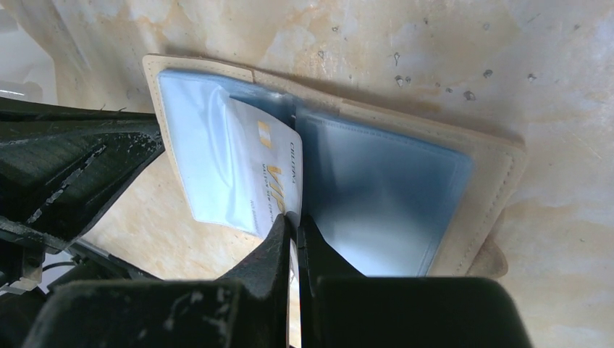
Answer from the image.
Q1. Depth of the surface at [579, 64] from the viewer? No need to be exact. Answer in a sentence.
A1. From the lens, the surface at [579, 64] is about 8 centimeters away.

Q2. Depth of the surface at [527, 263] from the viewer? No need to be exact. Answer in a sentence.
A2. From the lens, the surface at [527, 263] is about 11 centimeters away.

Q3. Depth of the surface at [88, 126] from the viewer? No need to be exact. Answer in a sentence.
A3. From the lens, the surface at [88, 126] is about 15 centimeters away.

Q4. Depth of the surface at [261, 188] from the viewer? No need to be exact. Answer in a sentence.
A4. From the lens, the surface at [261, 188] is about 15 centimeters away.

